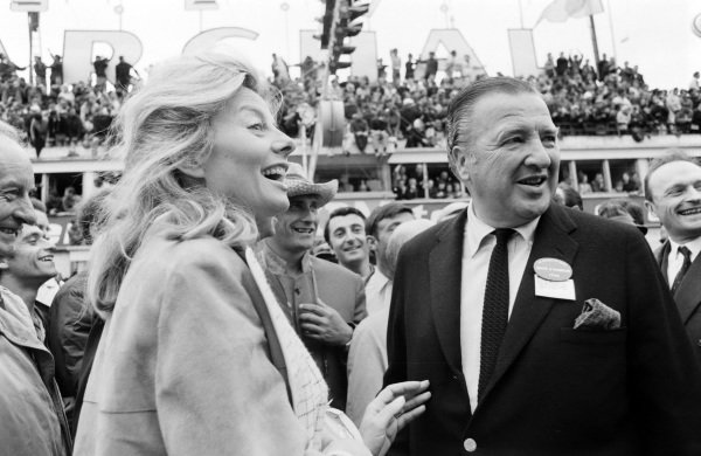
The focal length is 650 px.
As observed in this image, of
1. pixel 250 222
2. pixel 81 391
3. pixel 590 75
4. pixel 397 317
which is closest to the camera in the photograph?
pixel 250 222

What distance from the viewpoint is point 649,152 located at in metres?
29.4

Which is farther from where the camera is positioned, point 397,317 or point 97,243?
point 397,317

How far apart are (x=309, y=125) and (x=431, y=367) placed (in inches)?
756

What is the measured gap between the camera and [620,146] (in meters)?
29.3

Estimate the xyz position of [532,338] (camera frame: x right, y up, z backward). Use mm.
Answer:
(600, -364, -2154)

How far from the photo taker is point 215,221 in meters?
1.48

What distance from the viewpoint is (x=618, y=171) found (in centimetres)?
3175

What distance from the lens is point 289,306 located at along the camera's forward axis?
3.33 meters

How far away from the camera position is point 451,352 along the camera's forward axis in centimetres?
231

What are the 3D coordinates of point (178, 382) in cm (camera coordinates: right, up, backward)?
(-33, -29, -124)

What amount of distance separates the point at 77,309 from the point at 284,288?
45.9 inches

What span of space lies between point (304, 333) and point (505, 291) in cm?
135

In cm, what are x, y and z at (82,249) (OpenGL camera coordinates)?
(-860, -69, -2094)

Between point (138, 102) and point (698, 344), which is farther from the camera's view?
point (698, 344)

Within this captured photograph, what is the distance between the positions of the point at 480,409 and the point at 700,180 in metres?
2.80

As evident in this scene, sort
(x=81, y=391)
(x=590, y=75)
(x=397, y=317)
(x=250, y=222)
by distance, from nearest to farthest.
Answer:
(x=250, y=222) < (x=81, y=391) < (x=397, y=317) < (x=590, y=75)

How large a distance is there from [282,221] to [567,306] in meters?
1.83

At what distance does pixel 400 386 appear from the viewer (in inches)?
86.8

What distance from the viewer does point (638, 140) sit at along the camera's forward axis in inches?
1146

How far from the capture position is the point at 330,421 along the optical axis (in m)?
1.67

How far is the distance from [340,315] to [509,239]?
1.58m

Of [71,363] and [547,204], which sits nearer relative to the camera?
[547,204]
